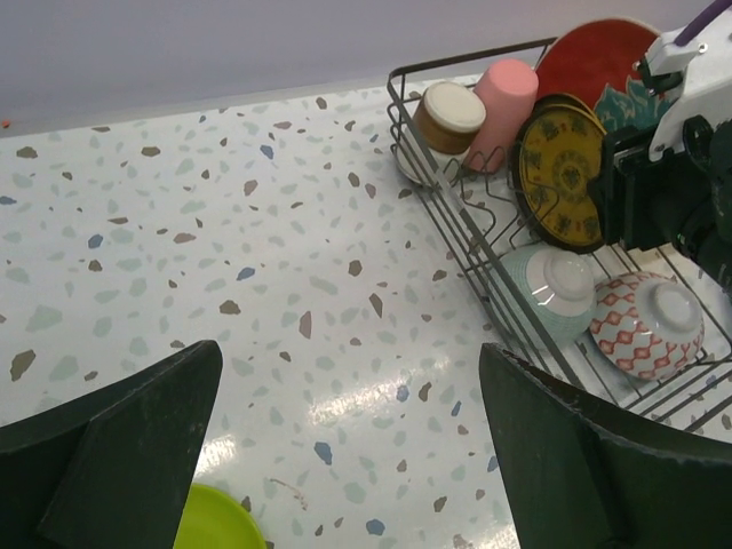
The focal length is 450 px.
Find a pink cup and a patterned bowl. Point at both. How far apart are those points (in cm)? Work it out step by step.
Pink cup: at (507, 88), depth ~ 44.0 cm
Patterned bowl: at (646, 326), depth ~ 42.1 cm
Gap across the image ~ 26.7 cm
Depth gap = 44.0 - 42.1 = 1.9 cm
Total distance = sqrt(gap across the image**2 + depth gap**2) = sqrt(26.7**2 + 1.9**2) = 26.8 cm
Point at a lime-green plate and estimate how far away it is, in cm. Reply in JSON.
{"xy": [214, 523], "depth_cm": 34.5}
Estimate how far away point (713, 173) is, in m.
0.223
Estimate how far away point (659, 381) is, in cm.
47.0
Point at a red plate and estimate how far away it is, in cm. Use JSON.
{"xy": [588, 63], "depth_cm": 43.9}
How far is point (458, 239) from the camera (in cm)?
49.0
